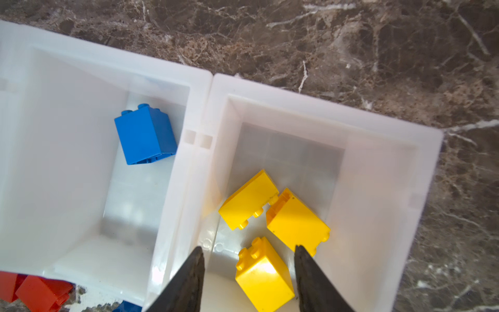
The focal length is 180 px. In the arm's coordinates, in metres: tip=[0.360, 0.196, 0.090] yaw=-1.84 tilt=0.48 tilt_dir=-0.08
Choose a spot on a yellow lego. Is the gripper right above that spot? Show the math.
Yellow lego: at (263, 278)
Going straight down, the gripper lands at: (252, 221)
Gap right in the picture ≈ 0.008 m
Gap up in the picture ≈ -0.041 m
Picture right, in the arm's axes = (cos(yaw), sin(yaw)) = (cos(-1.84), sin(-1.84)) = (-0.266, -0.964)
Picture up, in the arm's axes = (-sin(yaw), cos(yaw)) = (0.964, -0.266)
Move = gap right · picture right + gap up · picture up = 0.008 · (-0.266, -0.964) + (-0.041) · (0.964, -0.266) = (-0.042, 0.003) m
New position = tip + move = (0.360, 0.196) + (-0.042, 0.003) = (0.318, 0.199) m
Length of the move = √((-0.042)² + 0.003²) = 0.042 m
Lined up (within 0.02 m)? 0.042 ≥ 0.02, so no
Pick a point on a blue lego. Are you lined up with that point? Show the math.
Blue lego: at (145, 134)
Going straight down, the gripper lands at: (252, 221)
Gap right in the picture ≈ -0.087 m
Gap up in the picture ≈ 0.067 m
Picture right, in the arm's axes = (cos(yaw), sin(yaw)) = (cos(-1.84), sin(-1.84)) = (-0.266, -0.964)
Picture up, in the arm's axes = (-sin(yaw), cos(yaw)) = (0.964, -0.266)
Move = gap right · picture right + gap up · picture up = -0.087 · (-0.266, -0.964) + 0.067 · (0.964, -0.266) = (0.088, 0.066) m
New position = tip + move = (0.360, 0.196) + (0.088, 0.066) = (0.448, 0.262) m
Length of the move = √(0.088² + 0.066²) = 0.110 m
Lined up (within 0.02 m)? 0.110 ≥ 0.02, so no
